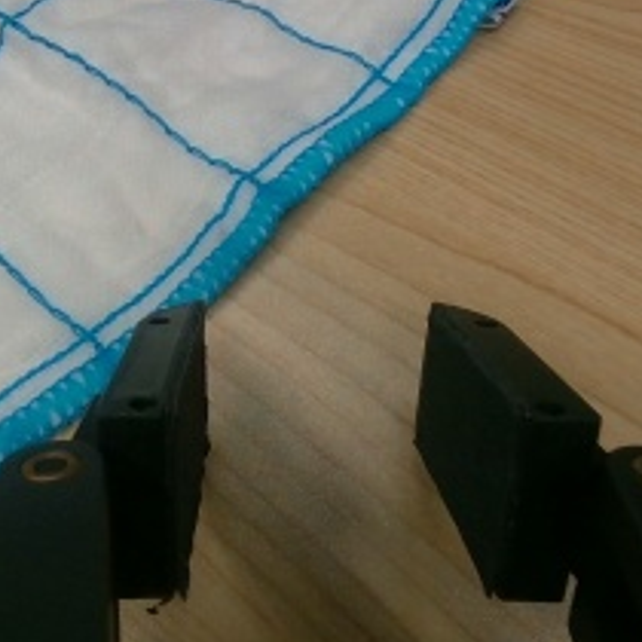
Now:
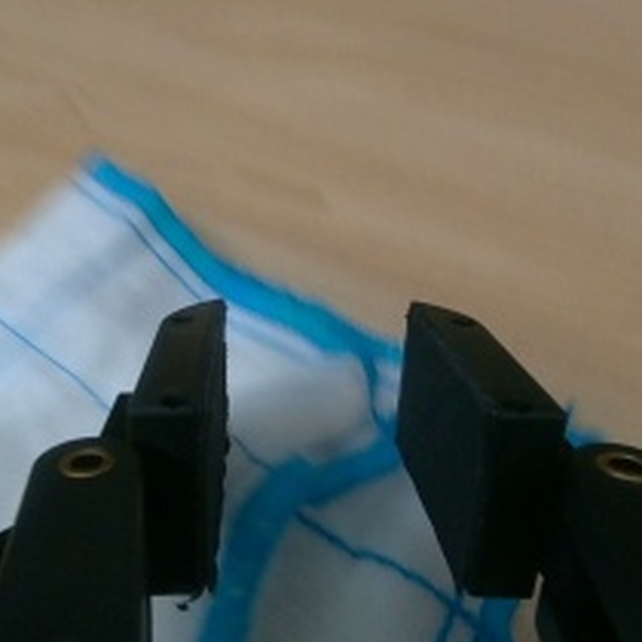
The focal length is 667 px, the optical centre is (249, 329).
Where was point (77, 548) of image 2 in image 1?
on the gripper
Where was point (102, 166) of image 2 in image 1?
out of view
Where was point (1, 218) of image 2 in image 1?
out of view
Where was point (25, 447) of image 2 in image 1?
out of view
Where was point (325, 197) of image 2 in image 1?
out of view
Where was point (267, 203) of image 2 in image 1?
out of view
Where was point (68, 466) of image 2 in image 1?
on the gripper
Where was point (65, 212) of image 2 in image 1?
out of view
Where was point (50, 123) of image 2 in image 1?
out of view
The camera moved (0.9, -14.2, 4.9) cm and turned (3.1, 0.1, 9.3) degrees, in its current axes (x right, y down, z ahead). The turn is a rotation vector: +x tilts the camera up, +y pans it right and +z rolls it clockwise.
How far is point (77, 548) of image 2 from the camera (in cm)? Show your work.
In image 1: it moves with the camera, so can't triangulate
Depth by eye ≈ 5.7 cm
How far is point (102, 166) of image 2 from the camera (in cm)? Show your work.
In image 1: out of view, so can't triangulate
Depth by eye ≈ 20.7 cm
